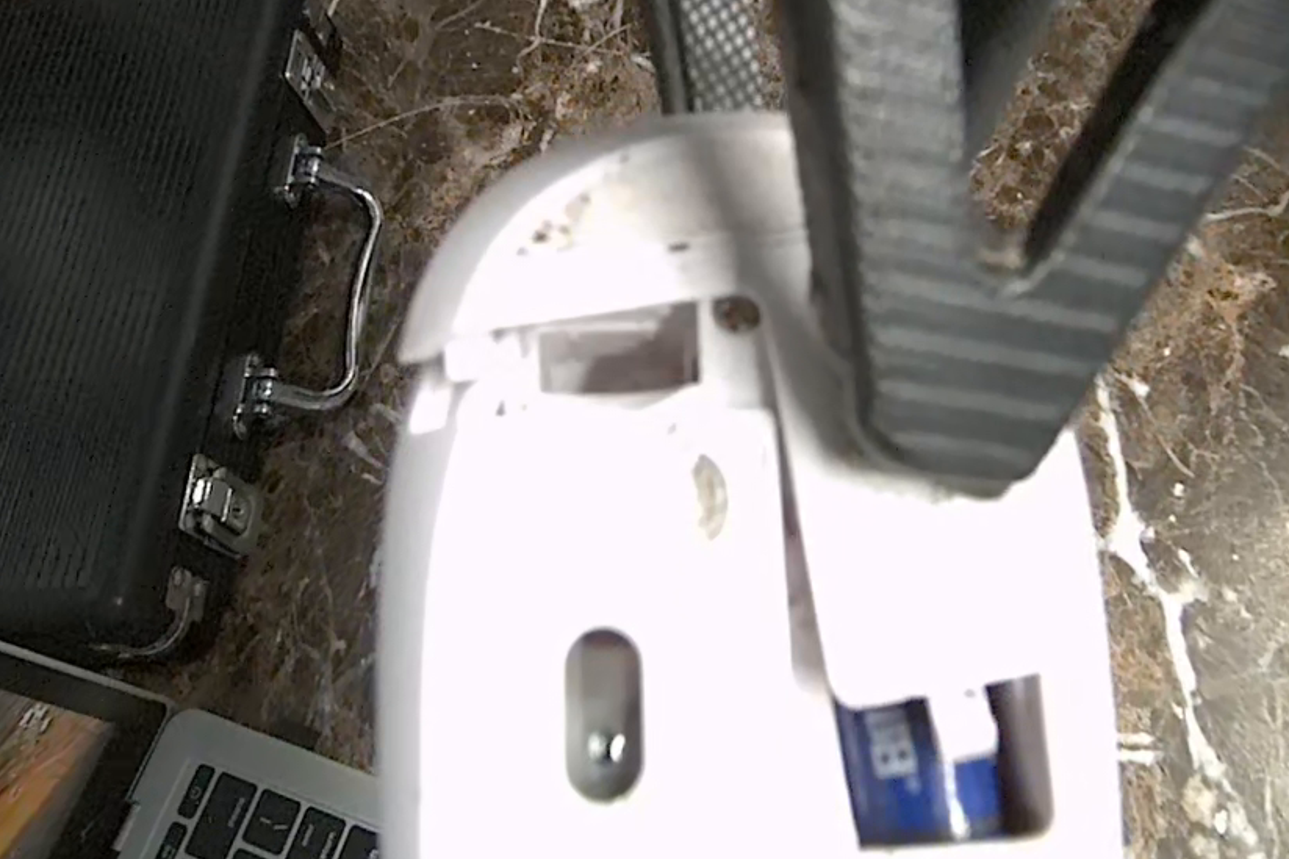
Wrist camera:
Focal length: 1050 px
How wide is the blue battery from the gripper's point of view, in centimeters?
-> 1.1 centimeters
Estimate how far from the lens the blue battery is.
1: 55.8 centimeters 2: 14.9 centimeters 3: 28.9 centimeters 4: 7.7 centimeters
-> 4
